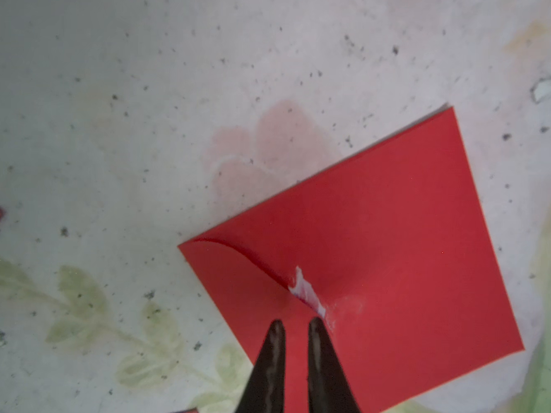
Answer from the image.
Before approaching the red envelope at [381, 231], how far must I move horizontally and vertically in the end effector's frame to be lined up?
3.3 centimetres right; 2.2 centimetres up.
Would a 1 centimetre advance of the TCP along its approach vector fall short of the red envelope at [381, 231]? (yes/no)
Yes.
